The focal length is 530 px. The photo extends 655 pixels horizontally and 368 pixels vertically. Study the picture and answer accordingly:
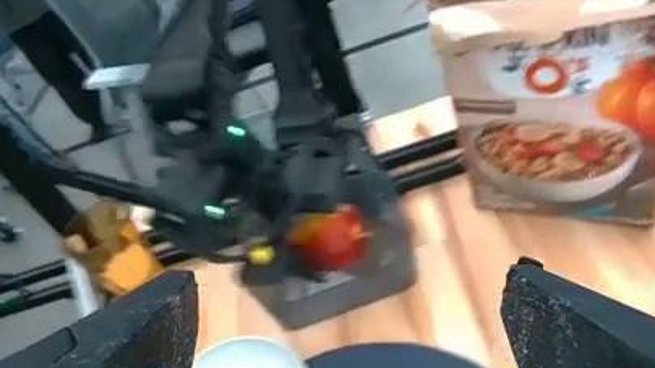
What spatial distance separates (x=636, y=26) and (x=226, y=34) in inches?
13.26

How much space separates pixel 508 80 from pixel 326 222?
0.221 metres

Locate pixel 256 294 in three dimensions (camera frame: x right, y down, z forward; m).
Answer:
(-0.078, 0.121, 0.572)

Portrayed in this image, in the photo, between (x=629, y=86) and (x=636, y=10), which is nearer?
(x=636, y=10)

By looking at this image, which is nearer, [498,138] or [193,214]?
[193,214]

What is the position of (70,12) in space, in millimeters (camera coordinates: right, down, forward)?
(-898, -600, 1793)

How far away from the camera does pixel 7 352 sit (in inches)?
69.83

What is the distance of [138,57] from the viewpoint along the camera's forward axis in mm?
2017

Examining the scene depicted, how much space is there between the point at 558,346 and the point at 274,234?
40.8 centimetres

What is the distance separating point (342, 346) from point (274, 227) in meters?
0.188

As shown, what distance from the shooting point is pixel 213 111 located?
42.5cm

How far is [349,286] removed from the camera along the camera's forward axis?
0.594 meters

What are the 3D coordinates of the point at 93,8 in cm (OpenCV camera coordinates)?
(-86.2, -64.3, 189.3)

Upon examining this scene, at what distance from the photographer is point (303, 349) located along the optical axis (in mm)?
601

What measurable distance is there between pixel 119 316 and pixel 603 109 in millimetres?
512

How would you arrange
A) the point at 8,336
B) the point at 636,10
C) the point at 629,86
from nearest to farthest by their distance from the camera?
the point at 636,10, the point at 629,86, the point at 8,336

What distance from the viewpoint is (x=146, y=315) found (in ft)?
0.256

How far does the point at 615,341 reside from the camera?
73 millimetres

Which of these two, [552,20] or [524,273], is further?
[552,20]

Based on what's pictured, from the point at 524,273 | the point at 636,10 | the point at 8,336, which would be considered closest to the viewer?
the point at 524,273

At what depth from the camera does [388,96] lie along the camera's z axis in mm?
2402

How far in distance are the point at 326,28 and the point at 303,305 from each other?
0.691 meters

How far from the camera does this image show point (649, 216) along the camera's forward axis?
0.567 meters
